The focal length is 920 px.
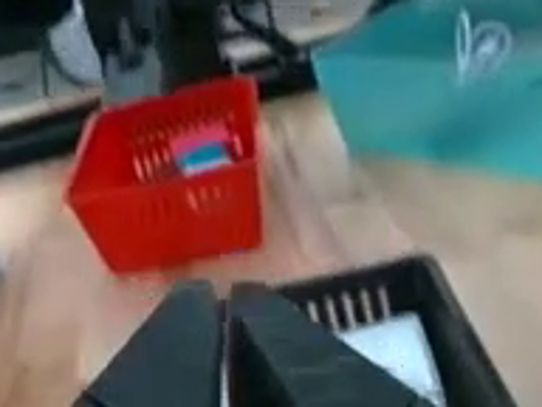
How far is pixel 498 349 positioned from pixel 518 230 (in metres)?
0.096

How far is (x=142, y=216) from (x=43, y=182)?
0.209 metres

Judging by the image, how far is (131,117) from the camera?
2.011 feet

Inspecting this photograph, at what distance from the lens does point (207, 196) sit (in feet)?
1.608

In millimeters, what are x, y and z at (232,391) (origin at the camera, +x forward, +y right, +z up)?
(94, -4, -19)

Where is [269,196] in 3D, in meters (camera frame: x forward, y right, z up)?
(0.567, -0.003, 0.005)

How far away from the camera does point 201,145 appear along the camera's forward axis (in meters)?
0.580

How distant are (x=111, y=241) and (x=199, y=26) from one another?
241 millimetres

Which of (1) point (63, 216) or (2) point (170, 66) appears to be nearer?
(1) point (63, 216)

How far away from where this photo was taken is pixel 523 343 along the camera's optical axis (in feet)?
1.285

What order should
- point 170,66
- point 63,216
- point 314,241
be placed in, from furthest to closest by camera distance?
point 170,66
point 63,216
point 314,241

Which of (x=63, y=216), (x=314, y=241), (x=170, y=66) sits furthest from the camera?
(x=170, y=66)

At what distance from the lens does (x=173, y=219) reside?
1.626ft

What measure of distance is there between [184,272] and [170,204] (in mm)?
39

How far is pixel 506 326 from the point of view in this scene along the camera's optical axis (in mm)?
404

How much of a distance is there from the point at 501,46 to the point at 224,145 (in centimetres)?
22.0

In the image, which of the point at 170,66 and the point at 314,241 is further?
the point at 170,66

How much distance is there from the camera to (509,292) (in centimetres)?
42.5

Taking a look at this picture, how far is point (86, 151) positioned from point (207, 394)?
50.0 cm

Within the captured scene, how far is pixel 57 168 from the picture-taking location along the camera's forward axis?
0.693 meters

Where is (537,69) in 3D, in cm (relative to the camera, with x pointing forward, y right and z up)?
(48.2, 13.2, 6.8)

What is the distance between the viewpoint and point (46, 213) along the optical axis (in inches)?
24.47

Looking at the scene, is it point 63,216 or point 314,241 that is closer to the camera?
point 314,241
